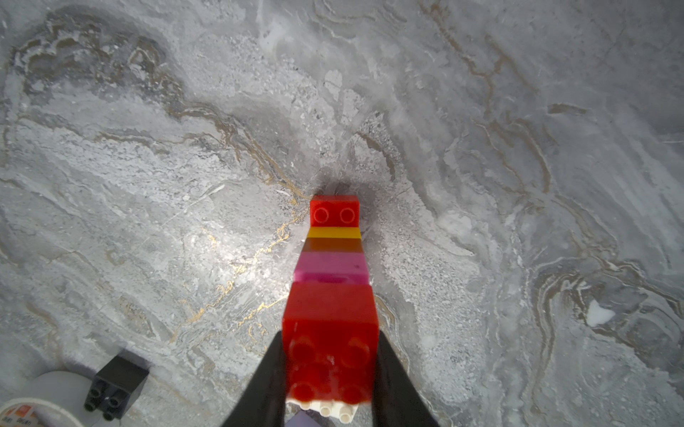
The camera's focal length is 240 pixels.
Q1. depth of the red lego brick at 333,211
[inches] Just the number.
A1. 5.6

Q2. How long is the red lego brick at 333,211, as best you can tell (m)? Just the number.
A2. 0.029

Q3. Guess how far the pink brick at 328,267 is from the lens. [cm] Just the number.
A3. 10.4

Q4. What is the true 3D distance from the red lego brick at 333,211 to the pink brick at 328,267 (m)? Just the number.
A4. 0.045

